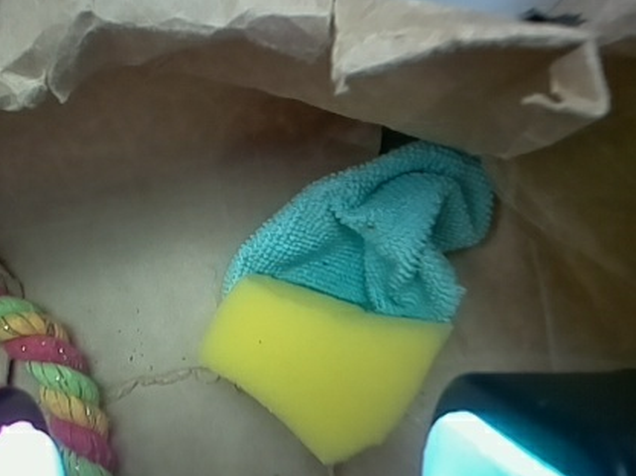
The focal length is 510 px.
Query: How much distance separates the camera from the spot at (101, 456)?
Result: 5.7 in
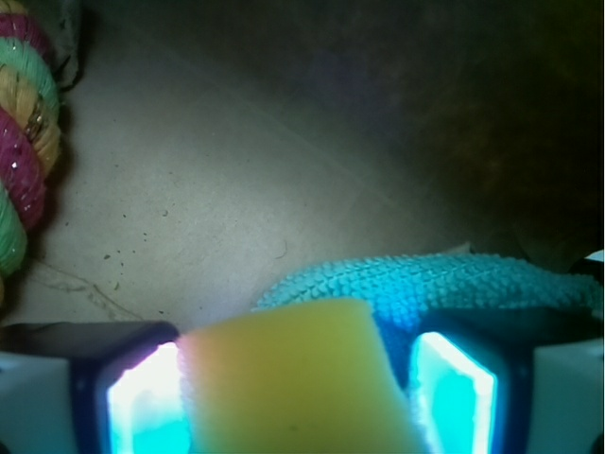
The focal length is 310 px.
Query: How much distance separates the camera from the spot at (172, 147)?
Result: 3.1 in
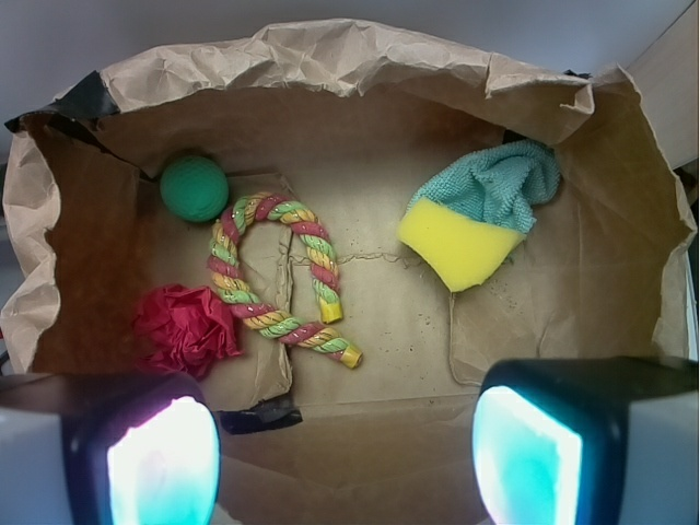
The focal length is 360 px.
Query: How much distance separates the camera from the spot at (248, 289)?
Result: 8.4 in
